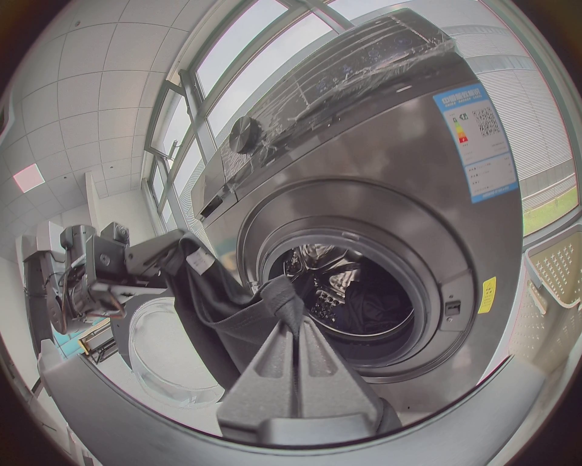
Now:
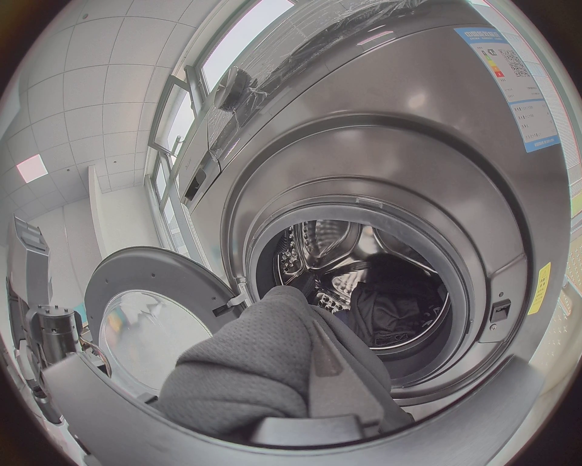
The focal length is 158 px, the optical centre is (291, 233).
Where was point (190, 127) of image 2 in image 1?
[187, 132]
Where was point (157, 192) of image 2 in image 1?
[154, 194]
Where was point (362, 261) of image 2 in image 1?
[354, 262]
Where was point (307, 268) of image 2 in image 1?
[307, 268]
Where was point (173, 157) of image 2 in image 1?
[170, 160]
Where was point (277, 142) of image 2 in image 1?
[285, 187]
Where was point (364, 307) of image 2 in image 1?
[356, 302]
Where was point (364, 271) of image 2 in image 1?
[357, 270]
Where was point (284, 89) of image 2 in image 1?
[290, 147]
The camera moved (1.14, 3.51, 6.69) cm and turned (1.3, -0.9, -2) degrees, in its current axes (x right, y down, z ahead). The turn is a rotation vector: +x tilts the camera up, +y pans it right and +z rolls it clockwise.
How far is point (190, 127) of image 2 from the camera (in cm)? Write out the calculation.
Same point in image 1: (187, 132)
Lens distortion: too large to triangulate
Estimated depth ≈ 140.0 cm
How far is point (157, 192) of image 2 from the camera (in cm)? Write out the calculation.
Same point in image 1: (154, 194)
Lens distortion: too large to triangulate
Estimated depth ≈ 260.1 cm
